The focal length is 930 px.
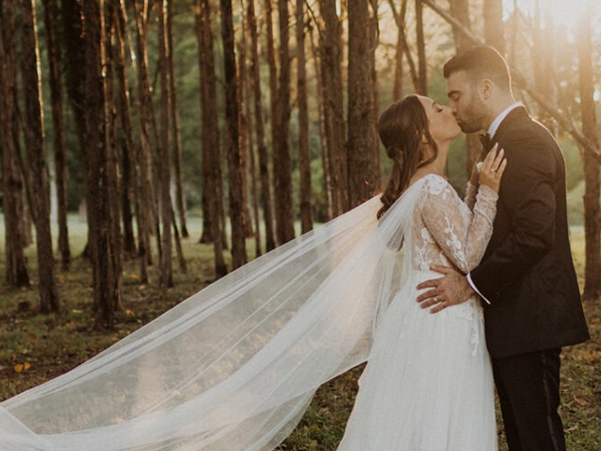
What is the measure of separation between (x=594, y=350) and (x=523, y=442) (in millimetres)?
6650

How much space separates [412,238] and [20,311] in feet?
38.0

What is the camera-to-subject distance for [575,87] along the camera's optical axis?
3445 cm

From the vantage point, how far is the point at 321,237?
5806 mm

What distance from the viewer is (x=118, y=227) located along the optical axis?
15.0 m

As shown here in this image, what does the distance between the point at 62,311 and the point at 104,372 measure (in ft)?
31.2

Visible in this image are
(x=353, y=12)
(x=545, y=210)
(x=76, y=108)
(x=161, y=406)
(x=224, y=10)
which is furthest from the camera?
(x=76, y=108)

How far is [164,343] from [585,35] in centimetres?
1157

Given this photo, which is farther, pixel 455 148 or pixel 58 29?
pixel 455 148

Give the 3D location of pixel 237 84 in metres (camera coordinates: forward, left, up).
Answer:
(17.16, 1.13, 2.57)

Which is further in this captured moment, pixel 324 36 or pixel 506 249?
pixel 324 36

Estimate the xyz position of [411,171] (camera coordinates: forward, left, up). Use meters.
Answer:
(5.12, -0.61, 0.30)

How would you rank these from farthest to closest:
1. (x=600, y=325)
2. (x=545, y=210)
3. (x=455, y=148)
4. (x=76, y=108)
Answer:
(x=455, y=148) → (x=76, y=108) → (x=600, y=325) → (x=545, y=210)

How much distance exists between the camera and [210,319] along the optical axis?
229 inches

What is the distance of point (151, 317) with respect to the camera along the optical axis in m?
13.9

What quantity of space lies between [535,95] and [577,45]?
28.5ft

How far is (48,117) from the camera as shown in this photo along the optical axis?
44.8 metres

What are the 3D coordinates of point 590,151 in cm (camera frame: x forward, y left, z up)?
(1145, -359, 92)

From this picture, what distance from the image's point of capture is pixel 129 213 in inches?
966

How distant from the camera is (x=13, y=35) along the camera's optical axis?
19.4 metres

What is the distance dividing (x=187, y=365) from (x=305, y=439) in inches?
86.2

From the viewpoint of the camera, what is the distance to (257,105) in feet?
71.2
